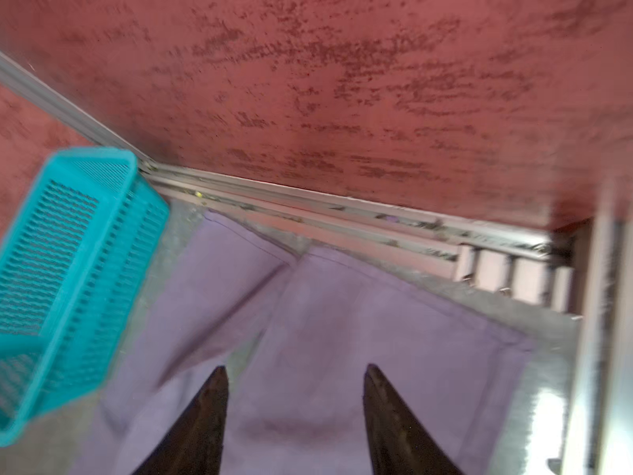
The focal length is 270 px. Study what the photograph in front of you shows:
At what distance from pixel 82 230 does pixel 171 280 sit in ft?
0.86

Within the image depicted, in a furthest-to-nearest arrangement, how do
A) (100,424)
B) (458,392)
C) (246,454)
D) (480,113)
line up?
(100,424) > (246,454) > (458,392) > (480,113)

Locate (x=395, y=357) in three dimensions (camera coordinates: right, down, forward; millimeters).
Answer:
(74, 108, 268)

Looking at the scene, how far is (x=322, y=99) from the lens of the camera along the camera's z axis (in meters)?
0.22

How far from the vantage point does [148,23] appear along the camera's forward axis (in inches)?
8.09

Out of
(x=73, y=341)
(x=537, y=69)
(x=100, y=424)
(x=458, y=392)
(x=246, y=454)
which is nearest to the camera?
(x=537, y=69)

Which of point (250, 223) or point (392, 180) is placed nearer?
point (392, 180)

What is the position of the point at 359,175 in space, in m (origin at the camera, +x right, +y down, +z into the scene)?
(0.049, -0.069, 0.319)

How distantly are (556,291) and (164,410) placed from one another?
435 millimetres

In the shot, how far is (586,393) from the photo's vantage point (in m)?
0.22

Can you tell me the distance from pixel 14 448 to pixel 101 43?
1.846 feet

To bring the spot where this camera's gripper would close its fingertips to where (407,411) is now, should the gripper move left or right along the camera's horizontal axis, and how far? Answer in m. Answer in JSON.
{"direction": "right", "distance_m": 0.034}

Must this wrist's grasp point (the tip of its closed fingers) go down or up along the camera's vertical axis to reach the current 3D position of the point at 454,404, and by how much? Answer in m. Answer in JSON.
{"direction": "down", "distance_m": 0.086}

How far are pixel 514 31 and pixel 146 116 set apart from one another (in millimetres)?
433

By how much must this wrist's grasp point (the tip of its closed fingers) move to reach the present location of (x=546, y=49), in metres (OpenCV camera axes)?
(0.123, -0.136, 0.047)

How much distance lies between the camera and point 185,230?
1.332 feet

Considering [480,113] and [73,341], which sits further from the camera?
[73,341]

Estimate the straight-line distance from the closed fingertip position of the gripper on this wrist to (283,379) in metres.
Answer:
0.22

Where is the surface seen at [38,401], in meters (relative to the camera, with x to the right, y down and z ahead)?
(-0.329, 0.181, 0.290)

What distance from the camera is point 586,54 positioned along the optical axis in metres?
0.14

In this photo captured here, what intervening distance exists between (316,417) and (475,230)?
0.25 m

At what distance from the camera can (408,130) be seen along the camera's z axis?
223 mm

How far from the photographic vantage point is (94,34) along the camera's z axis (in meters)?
0.24

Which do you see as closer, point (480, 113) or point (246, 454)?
point (480, 113)

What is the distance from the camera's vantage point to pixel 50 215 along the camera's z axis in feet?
1.42

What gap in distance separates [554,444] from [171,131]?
532 millimetres

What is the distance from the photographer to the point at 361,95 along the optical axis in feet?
0.67
